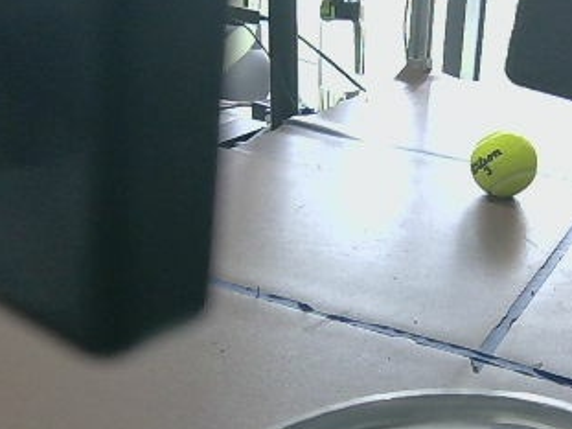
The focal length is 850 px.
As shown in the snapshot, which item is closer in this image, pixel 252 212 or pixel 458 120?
pixel 252 212

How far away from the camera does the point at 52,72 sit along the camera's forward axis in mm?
92

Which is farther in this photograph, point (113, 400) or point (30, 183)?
point (113, 400)

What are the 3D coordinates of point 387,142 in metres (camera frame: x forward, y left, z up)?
(1.020, -0.121, 0.086)

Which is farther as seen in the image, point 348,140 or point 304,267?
point 348,140

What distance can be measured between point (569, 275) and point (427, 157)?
0.320 metres

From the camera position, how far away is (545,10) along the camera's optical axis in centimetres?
17.4

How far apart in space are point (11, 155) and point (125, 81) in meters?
0.020

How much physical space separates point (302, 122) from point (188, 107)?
39.77 inches

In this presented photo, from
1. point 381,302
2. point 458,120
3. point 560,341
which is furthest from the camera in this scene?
point 458,120

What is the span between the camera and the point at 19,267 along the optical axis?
10.3 cm

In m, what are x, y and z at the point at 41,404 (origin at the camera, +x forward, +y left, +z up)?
(0.514, 0.142, -0.111)

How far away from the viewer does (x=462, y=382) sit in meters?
0.531

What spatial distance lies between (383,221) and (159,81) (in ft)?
2.300

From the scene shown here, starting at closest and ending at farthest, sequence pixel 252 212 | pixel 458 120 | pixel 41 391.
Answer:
pixel 41 391, pixel 252 212, pixel 458 120

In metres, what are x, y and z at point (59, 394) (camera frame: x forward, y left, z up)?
(0.522, 0.134, -0.107)

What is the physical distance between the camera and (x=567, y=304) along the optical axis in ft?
2.070

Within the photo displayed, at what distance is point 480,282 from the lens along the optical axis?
0.668 metres

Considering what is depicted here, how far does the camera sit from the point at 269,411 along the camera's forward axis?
1.651 feet

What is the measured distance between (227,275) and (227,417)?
191mm

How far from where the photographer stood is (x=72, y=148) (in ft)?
0.305

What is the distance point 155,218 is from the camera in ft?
0.312
